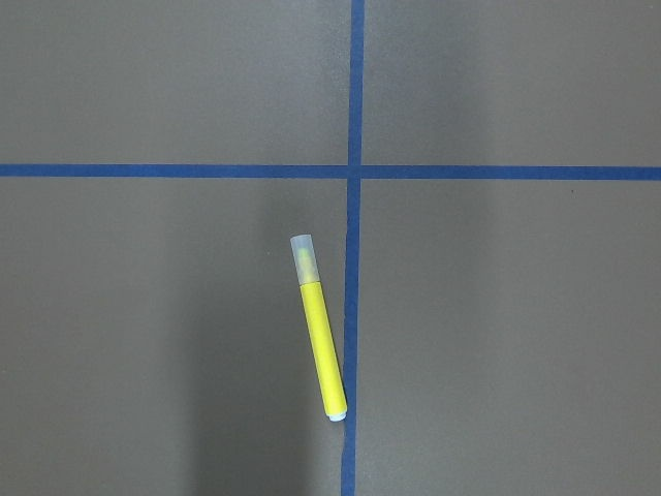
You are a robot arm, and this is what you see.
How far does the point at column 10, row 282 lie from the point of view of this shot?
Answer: around 37.2 centimeters
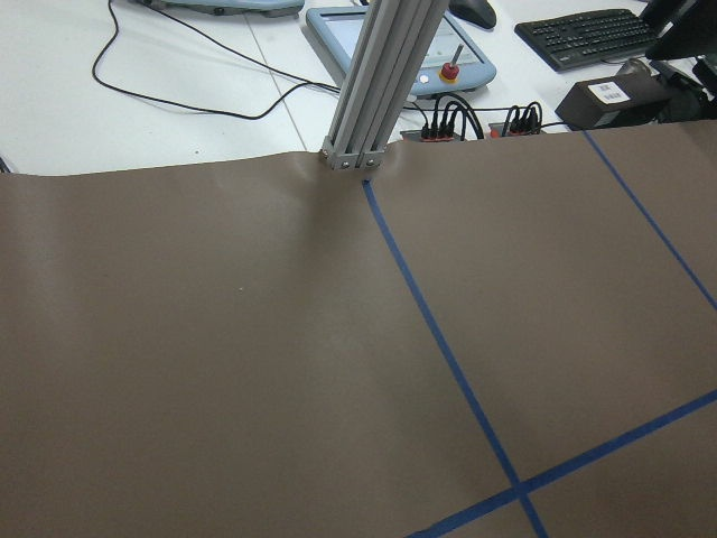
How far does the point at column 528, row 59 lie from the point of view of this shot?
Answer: around 106.2 centimeters
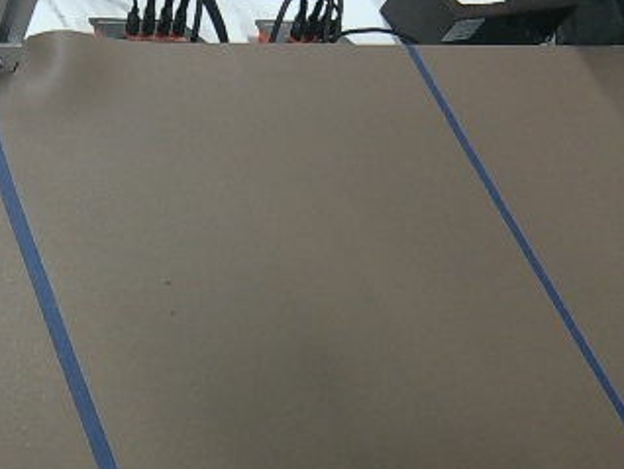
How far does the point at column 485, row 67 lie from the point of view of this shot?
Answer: around 86.1 centimeters
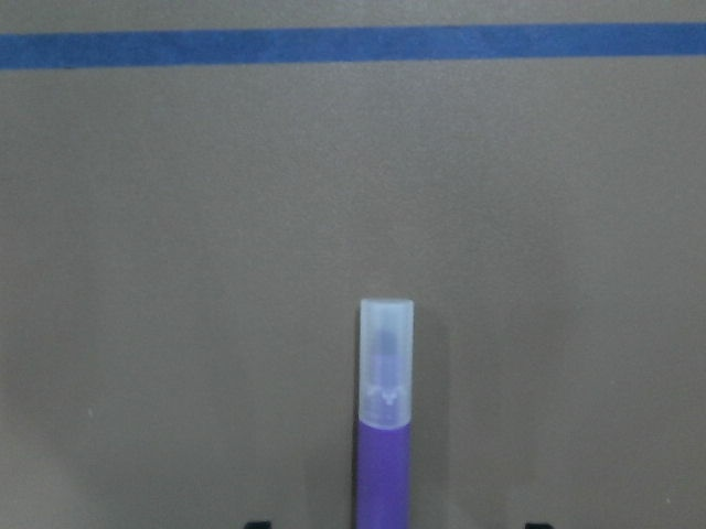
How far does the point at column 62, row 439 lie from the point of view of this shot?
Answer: around 15.3 centimeters
